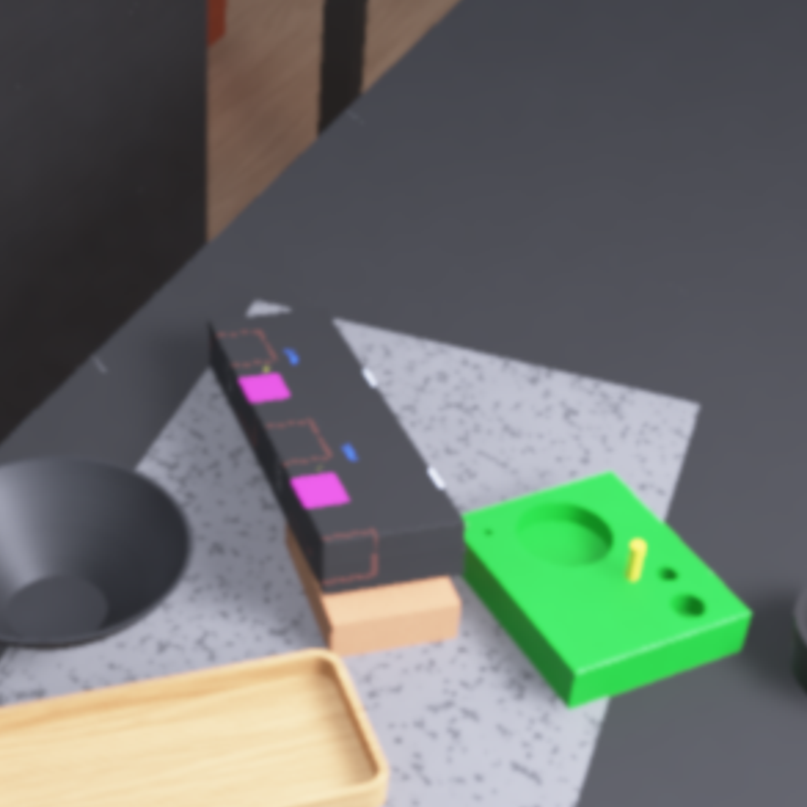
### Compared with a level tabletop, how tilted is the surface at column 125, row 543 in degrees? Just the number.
44

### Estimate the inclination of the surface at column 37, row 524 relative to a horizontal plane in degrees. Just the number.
44

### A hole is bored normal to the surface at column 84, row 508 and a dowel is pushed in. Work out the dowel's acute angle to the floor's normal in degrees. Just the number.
46

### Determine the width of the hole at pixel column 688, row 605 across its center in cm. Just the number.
2

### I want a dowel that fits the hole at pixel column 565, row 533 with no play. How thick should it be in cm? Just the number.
5

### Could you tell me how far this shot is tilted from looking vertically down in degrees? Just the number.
54

